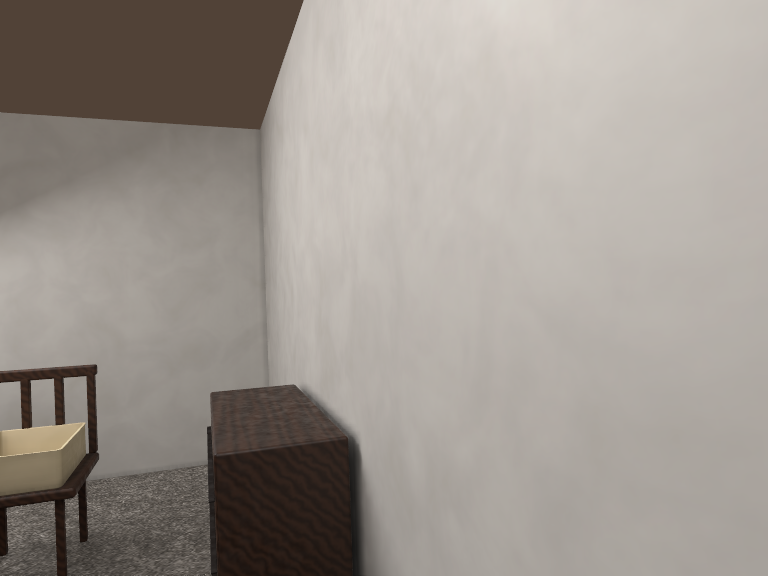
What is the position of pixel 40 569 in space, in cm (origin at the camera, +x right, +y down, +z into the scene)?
(-172.5, 141.4, 259.4)

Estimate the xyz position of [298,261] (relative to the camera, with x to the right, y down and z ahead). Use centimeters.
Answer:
(-45.7, -14.2, 276.1)

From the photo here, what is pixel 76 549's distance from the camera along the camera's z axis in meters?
2.788

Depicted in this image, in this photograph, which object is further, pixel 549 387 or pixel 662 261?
pixel 549 387

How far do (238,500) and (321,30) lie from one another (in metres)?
1.781

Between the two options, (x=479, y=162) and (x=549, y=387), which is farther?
(x=479, y=162)

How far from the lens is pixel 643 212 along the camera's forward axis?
1.952 feet

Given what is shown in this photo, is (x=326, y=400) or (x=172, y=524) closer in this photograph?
(x=326, y=400)

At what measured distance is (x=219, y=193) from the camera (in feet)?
13.668

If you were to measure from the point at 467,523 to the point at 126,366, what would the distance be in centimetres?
359.6

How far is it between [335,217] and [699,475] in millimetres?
1586

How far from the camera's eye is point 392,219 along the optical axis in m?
1.379

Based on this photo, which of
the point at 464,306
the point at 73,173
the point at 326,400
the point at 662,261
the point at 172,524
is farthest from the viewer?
the point at 73,173

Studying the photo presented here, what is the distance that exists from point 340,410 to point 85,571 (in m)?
1.707

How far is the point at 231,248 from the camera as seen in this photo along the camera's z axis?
4.191 metres

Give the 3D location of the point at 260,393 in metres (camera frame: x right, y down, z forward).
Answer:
(-0.614, 0.524, 2.567)

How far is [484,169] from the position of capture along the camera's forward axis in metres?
0.924

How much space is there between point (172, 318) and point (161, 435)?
908 millimetres

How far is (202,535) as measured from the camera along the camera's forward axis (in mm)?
2899

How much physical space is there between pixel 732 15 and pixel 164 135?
13.780 ft

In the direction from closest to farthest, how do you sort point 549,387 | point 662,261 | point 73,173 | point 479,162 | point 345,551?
point 662,261
point 549,387
point 479,162
point 345,551
point 73,173

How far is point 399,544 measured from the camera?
1410 mm

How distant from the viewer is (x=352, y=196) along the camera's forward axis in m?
1.735
